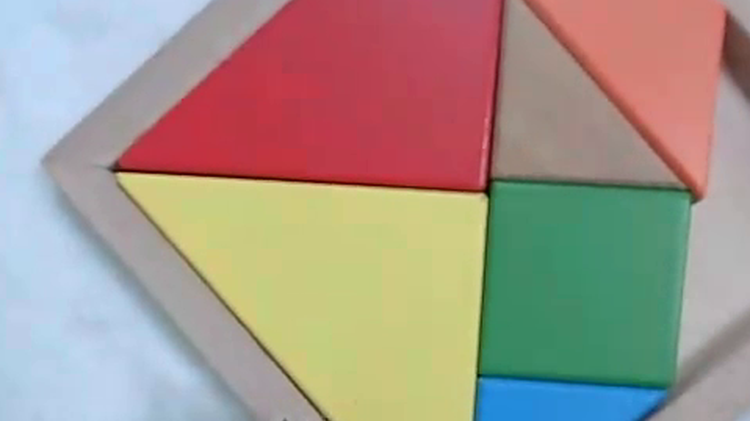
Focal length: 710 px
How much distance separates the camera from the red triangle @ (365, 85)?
I'd say 119mm.
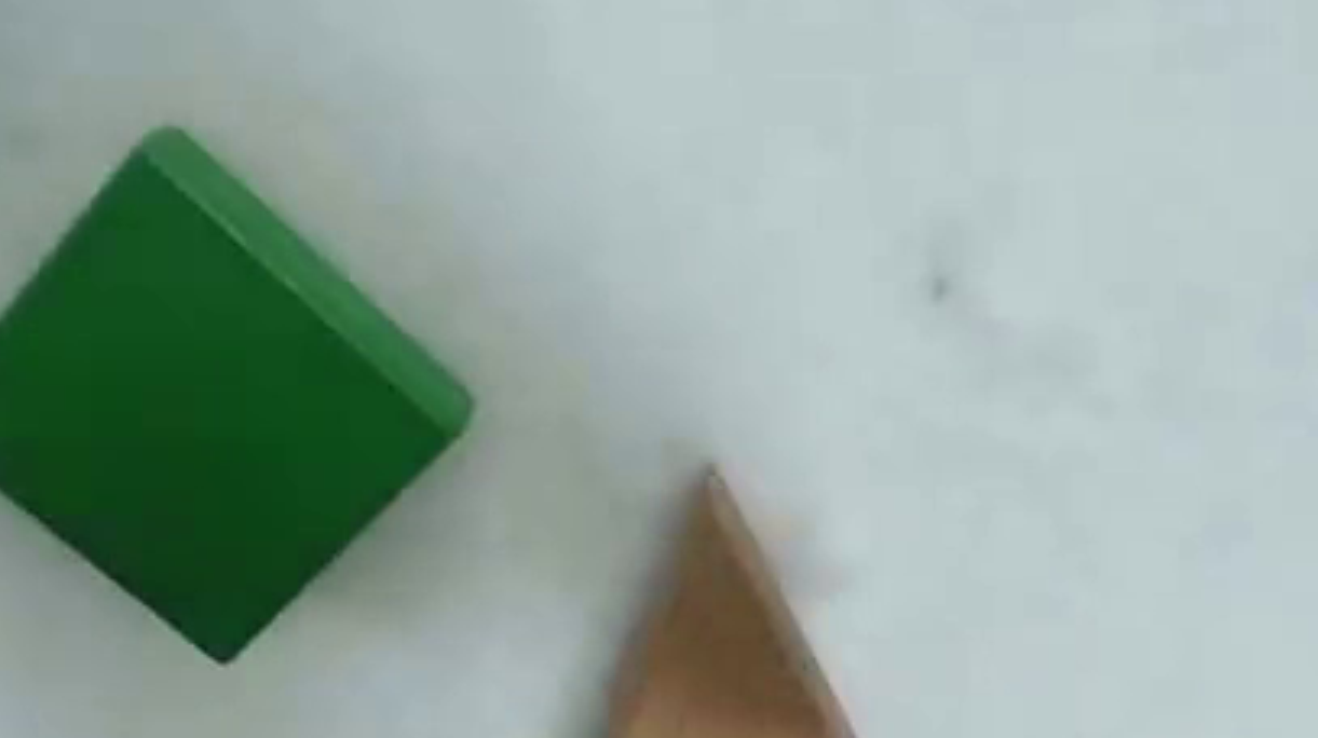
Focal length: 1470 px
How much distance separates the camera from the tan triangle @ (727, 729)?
I'd say 146mm.
